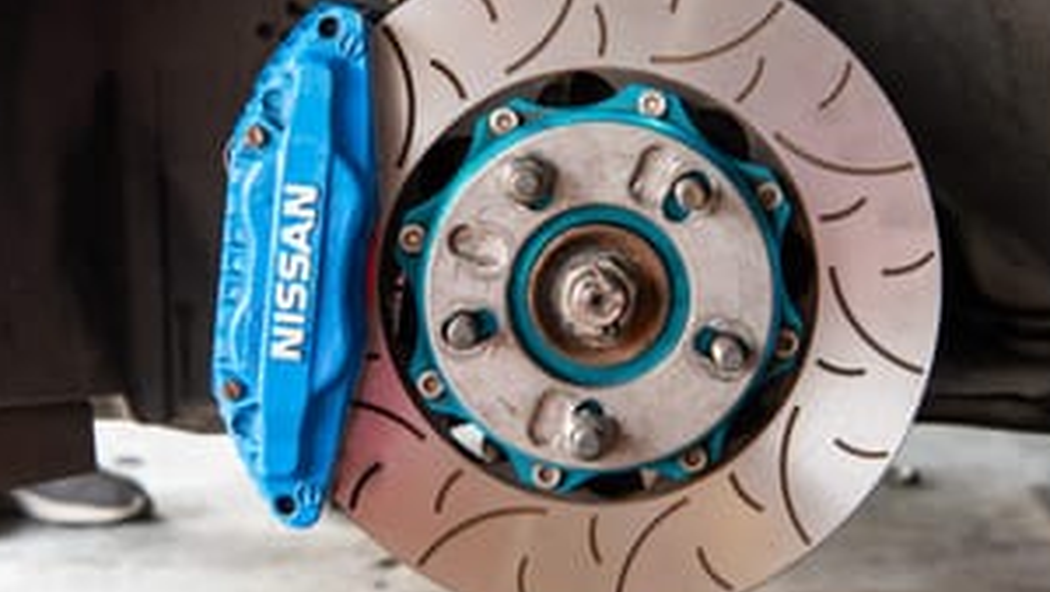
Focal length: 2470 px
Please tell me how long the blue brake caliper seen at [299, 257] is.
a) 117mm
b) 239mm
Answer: b
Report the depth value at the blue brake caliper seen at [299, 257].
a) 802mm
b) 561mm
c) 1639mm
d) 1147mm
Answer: d
